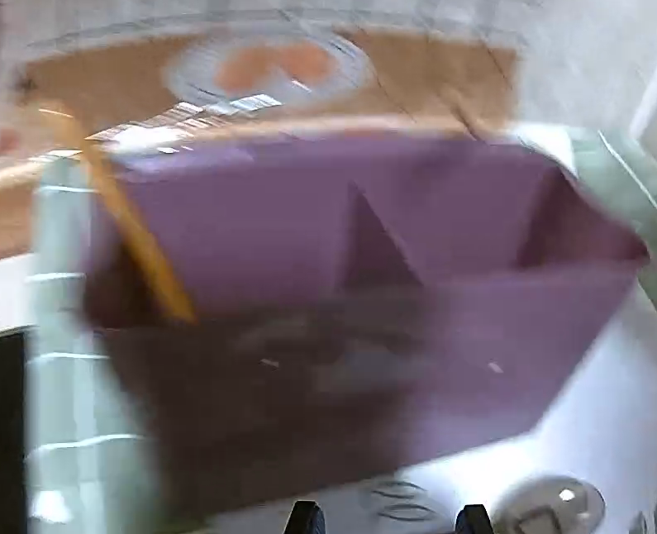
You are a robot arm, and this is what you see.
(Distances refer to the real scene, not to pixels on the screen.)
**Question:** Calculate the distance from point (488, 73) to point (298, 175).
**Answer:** A straight line from point (488, 73) to point (298, 175) would be 8.1 in long.

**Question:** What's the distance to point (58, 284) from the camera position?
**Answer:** From where the picture was taken, point (58, 284) is about 9.2 in away.

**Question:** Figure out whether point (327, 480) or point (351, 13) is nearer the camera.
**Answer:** In this photo, of point (351, 13) and point (327, 480), the one closer to the camera is point (327, 480).

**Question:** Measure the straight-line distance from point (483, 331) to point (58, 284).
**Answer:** Between point (483, 331) and point (58, 284), the distance is 8.0 in.

